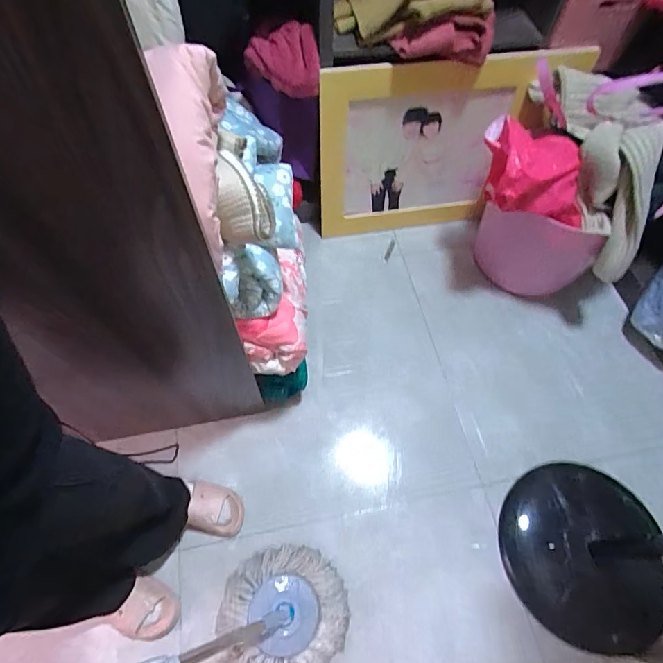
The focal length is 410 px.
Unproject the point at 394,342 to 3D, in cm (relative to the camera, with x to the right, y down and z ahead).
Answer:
(20.1, 3.6, 130.0)

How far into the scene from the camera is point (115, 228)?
1.557ft

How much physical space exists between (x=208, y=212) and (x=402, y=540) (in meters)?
0.89

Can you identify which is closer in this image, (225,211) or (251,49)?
(225,211)

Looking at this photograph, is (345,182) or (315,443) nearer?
(315,443)

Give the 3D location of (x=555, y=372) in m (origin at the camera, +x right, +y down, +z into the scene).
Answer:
(0.692, 0.128, 1.270)

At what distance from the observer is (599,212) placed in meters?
1.04

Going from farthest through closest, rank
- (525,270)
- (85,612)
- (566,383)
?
(525,270) → (566,383) → (85,612)

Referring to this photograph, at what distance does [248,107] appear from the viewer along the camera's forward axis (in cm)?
115.1

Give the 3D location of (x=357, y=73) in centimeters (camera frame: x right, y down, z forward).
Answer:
(6.6, -65.1, 103.4)

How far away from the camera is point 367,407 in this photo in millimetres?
1191

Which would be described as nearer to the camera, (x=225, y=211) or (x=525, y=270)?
(x=225, y=211)

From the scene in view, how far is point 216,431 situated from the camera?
112.9 centimetres

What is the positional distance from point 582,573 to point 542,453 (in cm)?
28.4

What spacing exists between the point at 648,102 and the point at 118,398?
57.31 inches

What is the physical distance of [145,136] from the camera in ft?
1.29

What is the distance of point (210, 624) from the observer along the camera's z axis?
3.065 feet

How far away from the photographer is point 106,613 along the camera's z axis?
0.89m

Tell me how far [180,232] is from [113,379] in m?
0.47

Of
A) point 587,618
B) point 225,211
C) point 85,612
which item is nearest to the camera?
point 225,211

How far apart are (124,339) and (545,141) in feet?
3.68

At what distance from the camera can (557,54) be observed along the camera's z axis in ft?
3.56

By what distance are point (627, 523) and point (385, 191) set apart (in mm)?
1120
